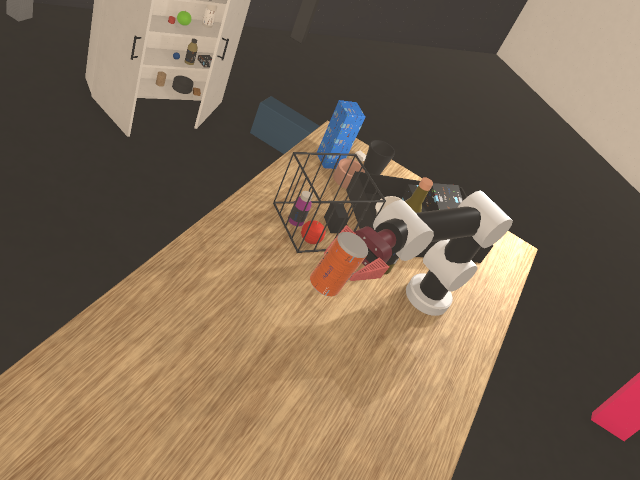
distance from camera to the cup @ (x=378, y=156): 2.0 m.
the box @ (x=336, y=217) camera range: 1.7 m.
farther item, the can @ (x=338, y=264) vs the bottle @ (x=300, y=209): The bottle.
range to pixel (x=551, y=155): 4.8 m.
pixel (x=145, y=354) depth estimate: 1.3 m.
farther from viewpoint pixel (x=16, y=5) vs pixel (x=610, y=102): Pixel (x=610, y=102).
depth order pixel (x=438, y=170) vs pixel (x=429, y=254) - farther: Pixel (x=438, y=170).
